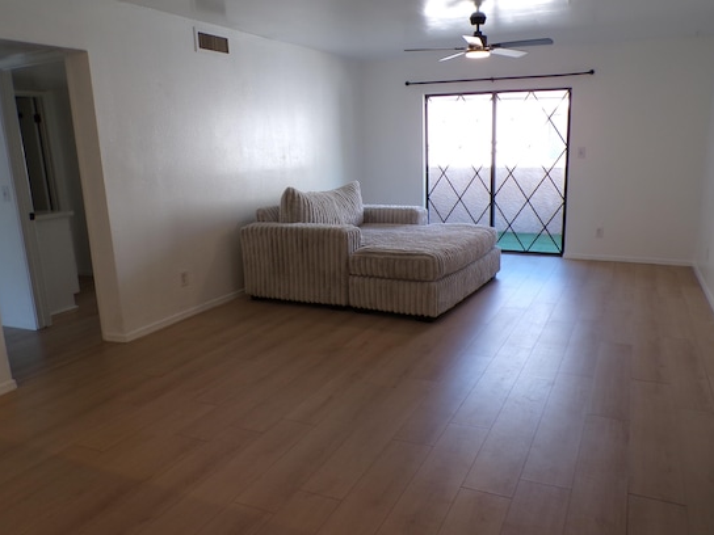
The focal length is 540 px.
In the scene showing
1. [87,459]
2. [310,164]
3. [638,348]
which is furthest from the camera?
[310,164]

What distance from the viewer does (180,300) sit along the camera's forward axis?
4338 millimetres

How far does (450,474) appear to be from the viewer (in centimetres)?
217

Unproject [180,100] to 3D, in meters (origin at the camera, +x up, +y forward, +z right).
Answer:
(1.28, 4.17, -1.35)

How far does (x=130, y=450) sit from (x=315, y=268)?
2.25 m

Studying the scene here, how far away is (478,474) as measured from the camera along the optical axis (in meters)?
2.16

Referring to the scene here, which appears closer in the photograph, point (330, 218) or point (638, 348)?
point (638, 348)

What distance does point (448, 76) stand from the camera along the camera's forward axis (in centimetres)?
634

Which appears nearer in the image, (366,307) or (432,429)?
(432,429)

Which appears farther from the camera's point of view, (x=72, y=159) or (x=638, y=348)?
(x=72, y=159)

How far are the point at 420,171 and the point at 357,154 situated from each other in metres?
0.83

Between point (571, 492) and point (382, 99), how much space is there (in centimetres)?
564

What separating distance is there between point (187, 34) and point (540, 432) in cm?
376

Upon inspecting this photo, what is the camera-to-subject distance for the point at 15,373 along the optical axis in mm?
3386

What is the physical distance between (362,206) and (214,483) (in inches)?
154

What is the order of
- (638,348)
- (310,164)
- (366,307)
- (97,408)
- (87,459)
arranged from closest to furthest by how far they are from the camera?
1. (87,459)
2. (97,408)
3. (638,348)
4. (366,307)
5. (310,164)

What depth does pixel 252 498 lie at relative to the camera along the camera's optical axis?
206 centimetres

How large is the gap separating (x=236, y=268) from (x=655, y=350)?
3384 mm

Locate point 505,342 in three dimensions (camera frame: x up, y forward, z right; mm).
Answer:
(-498, 3562, 984)

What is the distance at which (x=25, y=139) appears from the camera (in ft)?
18.3

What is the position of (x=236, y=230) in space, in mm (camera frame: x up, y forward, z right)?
(335, 4870, -1069)

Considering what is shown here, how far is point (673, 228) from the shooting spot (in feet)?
18.3

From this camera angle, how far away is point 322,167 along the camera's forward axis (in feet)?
20.1
